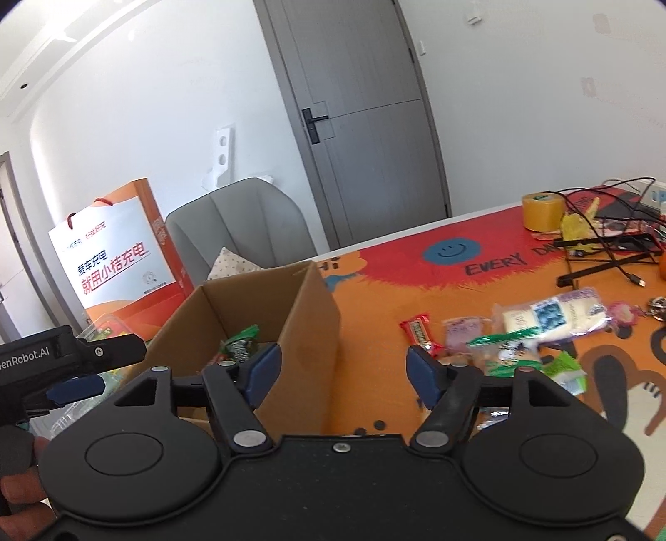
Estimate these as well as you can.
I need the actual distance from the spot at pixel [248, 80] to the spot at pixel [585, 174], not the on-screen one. 71.0 inches
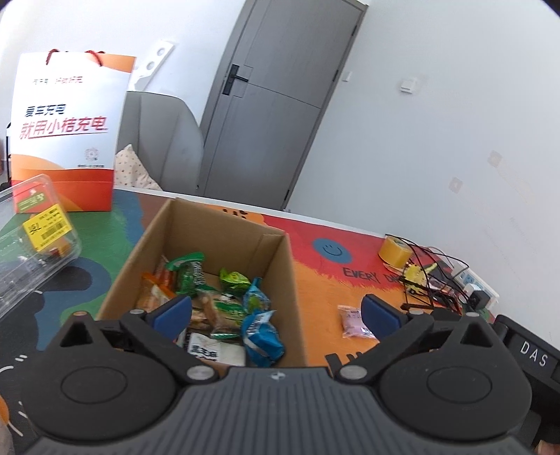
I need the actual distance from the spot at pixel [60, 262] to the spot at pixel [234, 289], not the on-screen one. 9.0 inches
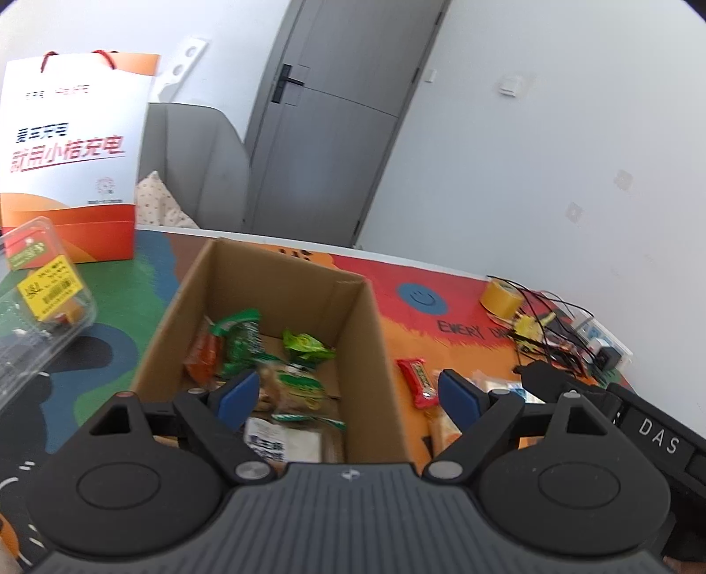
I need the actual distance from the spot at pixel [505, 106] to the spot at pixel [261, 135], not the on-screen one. 49.9 inches
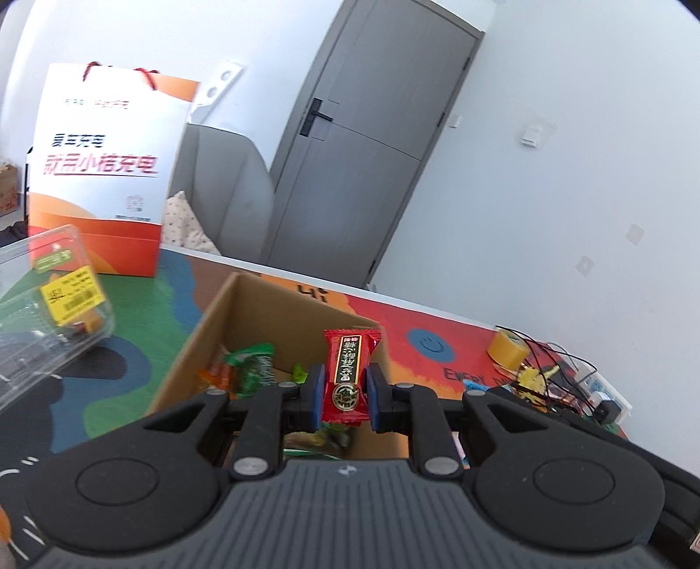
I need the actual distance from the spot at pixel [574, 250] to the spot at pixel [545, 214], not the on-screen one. 7.8 inches
